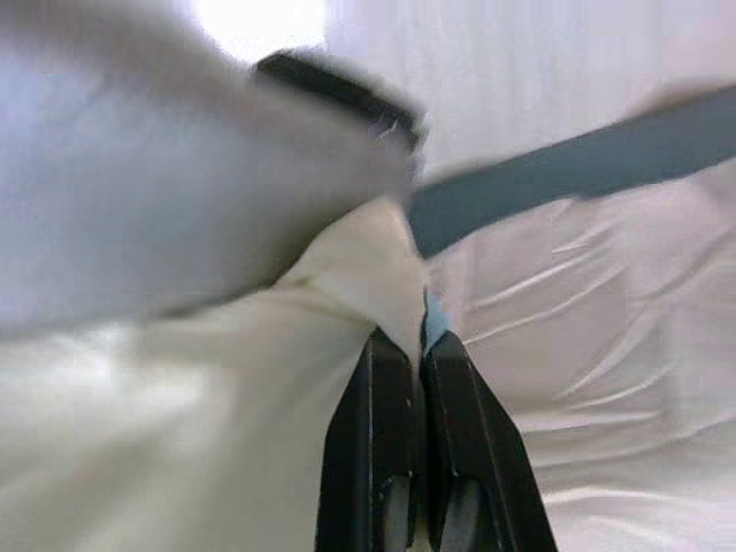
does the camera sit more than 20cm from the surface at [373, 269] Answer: No
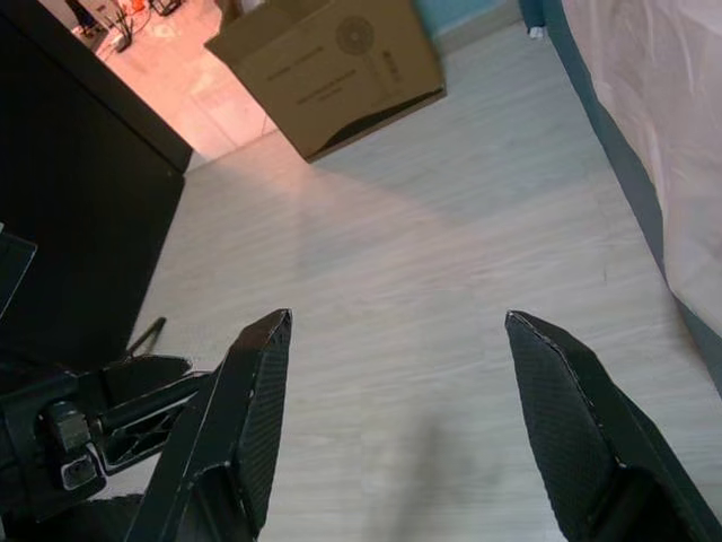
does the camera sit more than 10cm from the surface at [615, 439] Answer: No
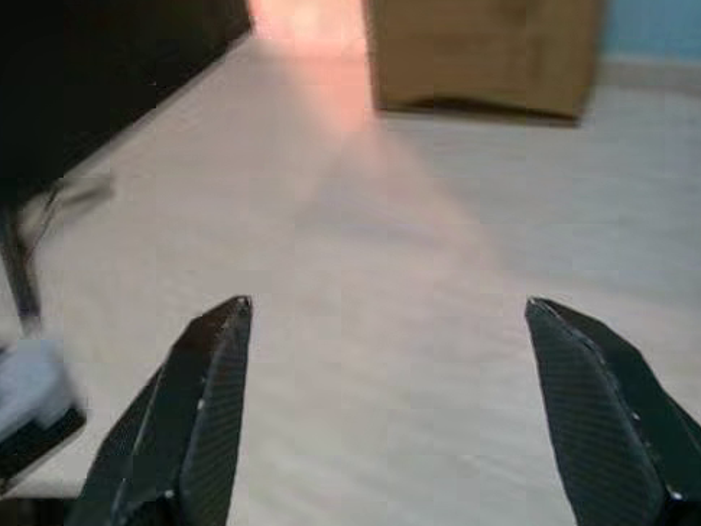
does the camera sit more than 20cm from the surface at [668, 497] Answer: No
